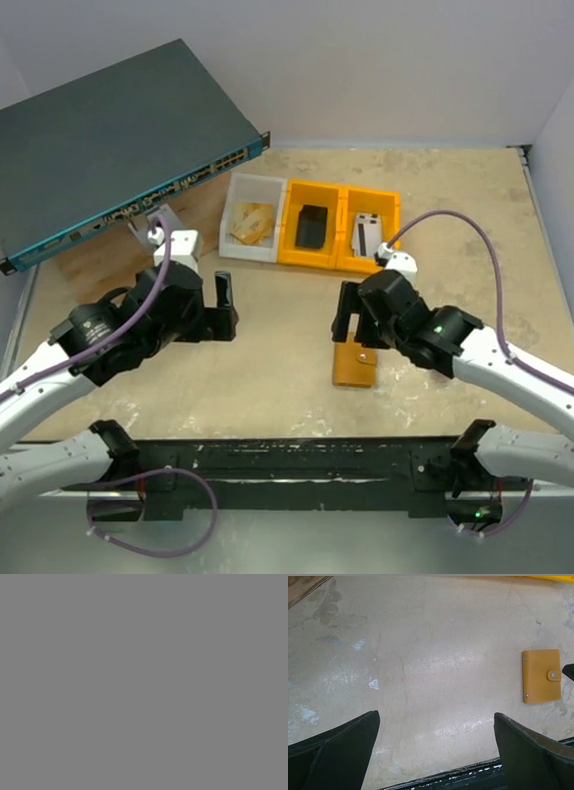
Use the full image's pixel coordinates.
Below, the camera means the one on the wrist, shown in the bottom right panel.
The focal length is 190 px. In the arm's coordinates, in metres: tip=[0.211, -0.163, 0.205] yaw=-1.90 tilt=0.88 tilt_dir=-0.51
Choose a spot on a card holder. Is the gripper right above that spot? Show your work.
Card holder: at (541, 676)
Going straight down, the gripper lands at: (415, 700)
Offset right in the picture ≈ 0.244 m
Offset up in the picture ≈ 0.046 m
Picture right, in the arm's axes = (cos(yaw), sin(yaw)) = (cos(-1.90), sin(-1.90)) = (-0.323, -0.946)
Picture up, in the arm's axes = (-sin(yaw), cos(yaw)) = (0.946, -0.323)
Move = offset right × picture right + offset up × picture up = 0.244 × (-0.323, -0.946) + 0.046 × (0.946, -0.323) = (-0.035, -0.246) m
Goal = tip + move = (0.211, -0.163) + (-0.035, -0.246) = (0.176, -0.409) m
Length of the move = √((-0.035)² + (-0.246)²) = 0.248 m
Lined up (within 0.02 m)? 0.248 ≥ 0.02, so no
